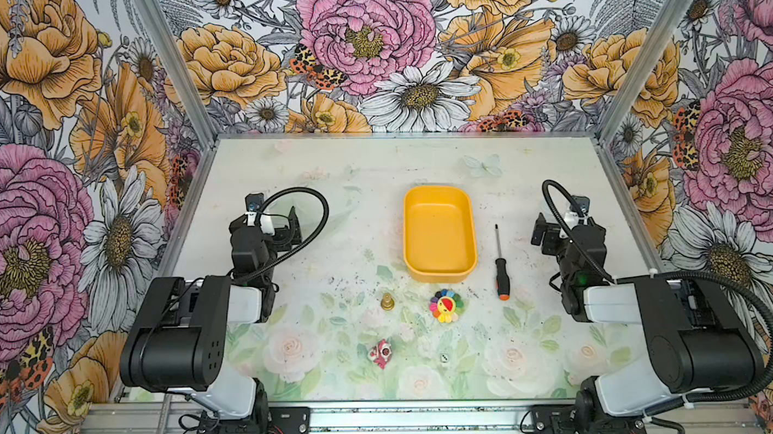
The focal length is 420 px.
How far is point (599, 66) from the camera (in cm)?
110.6
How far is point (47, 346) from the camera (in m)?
0.682
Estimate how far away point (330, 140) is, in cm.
123.7
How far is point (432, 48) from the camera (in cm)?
106.2
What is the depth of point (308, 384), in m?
0.807
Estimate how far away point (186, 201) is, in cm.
114.9
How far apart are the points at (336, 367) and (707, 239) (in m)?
0.821
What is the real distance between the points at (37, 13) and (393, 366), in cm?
87.2
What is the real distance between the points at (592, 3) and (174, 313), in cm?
103.9
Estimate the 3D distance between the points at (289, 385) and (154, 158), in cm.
60.6
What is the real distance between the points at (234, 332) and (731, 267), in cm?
101.5
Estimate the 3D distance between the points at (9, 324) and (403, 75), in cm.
92.5
